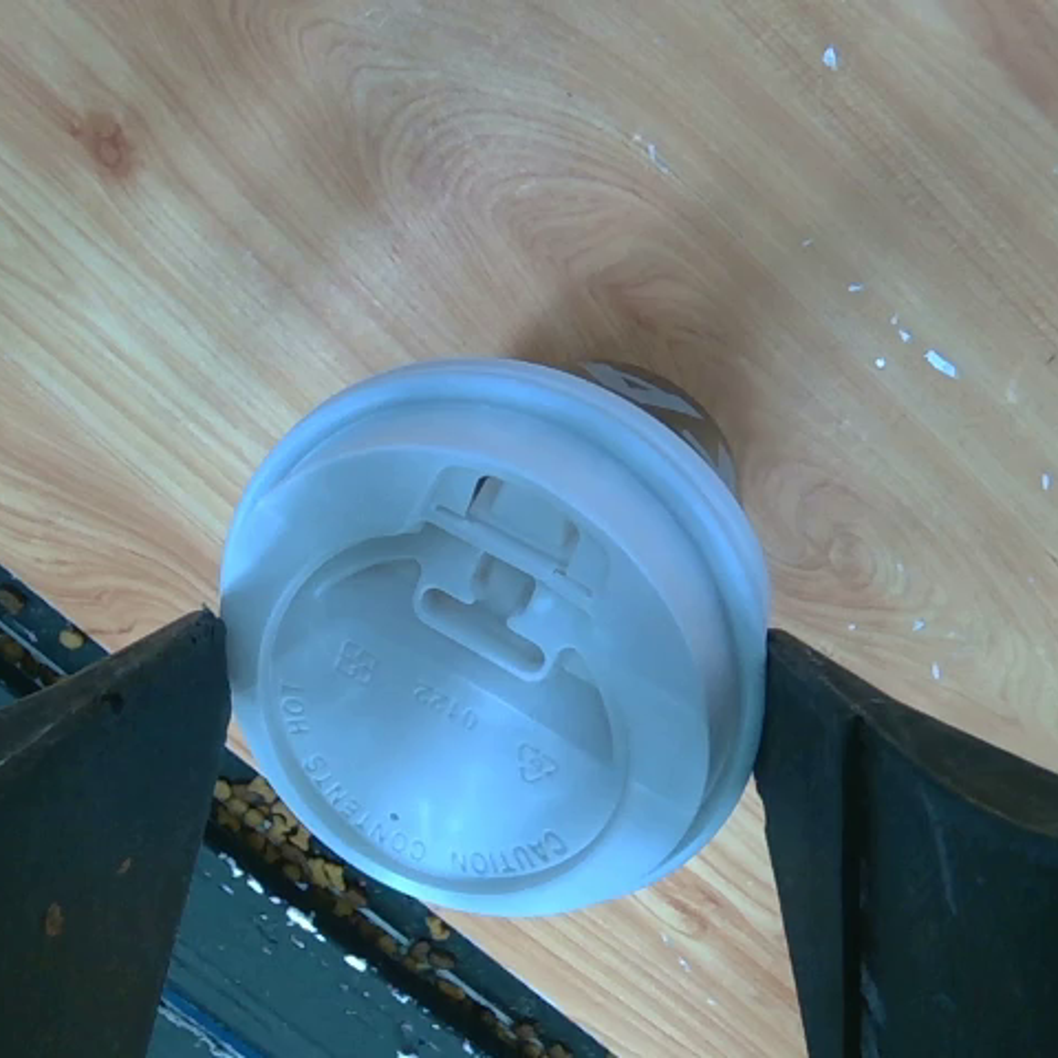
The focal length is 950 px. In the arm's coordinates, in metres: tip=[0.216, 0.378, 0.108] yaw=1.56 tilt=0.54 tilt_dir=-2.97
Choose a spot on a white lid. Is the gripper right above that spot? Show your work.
White lid: at (497, 567)
Spot straight below the gripper: (486, 638)
Offset right in the image: about 0.004 m
Offset up in the image: about 0.016 m
Image right, in the arm's axes = (cos(yaw), sin(yaw)) = (cos(1.56), sin(1.56)) = (0.011, 1.000)
Image up, in the arm's axes = (-sin(yaw), cos(yaw)) = (-1.000, 0.011)
Move = offset right * image right + offset up * image up = 0.004 * (0.011, 1.000) + 0.016 * (-1.000, 0.011) = (-0.016, 0.004) m
New position = tip + move = (0.216, 0.378) + (-0.016, 0.004) = (0.200, 0.382) m
Distance to move = sqrt((-0.016)^2 + 0.004^2) = 0.016 m
Lined up (within 0.02 m)? 0.016 < 0.02, so yes
